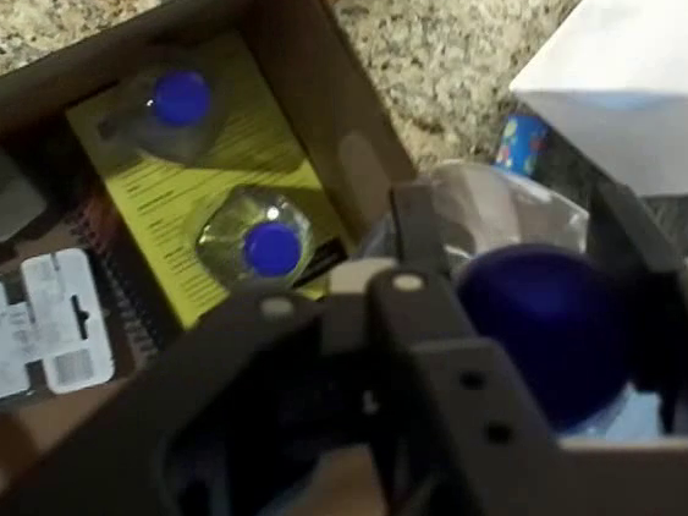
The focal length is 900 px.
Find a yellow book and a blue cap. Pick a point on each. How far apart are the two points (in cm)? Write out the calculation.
Yellow book: pixel (164, 193), depth ≈ 64.1 cm
Blue cap: pixel (181, 93), depth ≈ 47.0 cm
Difference in the image plane ≈ 7.4 cm
Depth difference = 64.1 − 47.0 = 17.1 cm
Straight-line distance = √(difference in the image plane² + depth difference²) = √(7.4² + 17.1²) = 18.6 cm
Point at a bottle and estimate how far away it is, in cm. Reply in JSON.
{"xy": [257, 234], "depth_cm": 47.9}
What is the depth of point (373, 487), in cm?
56.3
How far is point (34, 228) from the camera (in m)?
0.645
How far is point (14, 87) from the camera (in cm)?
45.4
